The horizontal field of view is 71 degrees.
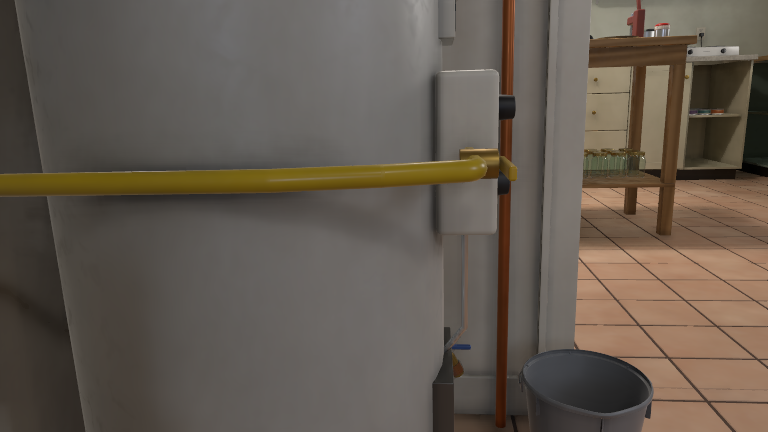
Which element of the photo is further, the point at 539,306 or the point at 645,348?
the point at 645,348

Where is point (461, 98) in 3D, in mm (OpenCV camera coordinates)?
(91, -138, 631)

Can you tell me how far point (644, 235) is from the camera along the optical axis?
2555 millimetres

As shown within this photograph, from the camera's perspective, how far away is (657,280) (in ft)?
6.376

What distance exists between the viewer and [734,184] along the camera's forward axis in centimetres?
384.4

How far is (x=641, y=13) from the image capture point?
260.7 centimetres

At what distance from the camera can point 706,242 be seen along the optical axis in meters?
2.408

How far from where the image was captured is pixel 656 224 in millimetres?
2759

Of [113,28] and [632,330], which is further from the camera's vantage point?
[632,330]

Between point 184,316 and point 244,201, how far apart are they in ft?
0.438

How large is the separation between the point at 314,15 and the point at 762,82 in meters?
5.017

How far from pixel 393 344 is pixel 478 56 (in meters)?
0.614

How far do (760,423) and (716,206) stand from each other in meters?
2.404

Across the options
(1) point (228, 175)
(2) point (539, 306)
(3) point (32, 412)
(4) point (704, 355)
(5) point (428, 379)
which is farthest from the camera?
(4) point (704, 355)

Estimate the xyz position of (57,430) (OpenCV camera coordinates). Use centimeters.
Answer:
(-48.3, 31.7, 79.5)

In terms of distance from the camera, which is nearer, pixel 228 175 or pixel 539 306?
pixel 228 175

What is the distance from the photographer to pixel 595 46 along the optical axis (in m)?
2.364

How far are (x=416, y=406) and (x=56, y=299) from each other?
1.808ft

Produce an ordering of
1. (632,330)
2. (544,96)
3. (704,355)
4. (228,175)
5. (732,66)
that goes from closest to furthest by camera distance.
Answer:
(228,175), (544,96), (704,355), (632,330), (732,66)

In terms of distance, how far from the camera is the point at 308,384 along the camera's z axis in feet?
1.869

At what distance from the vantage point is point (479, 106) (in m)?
0.631

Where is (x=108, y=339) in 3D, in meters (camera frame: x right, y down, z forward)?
(-0.294, 0.132, 0.574)

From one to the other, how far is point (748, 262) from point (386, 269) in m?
2.088
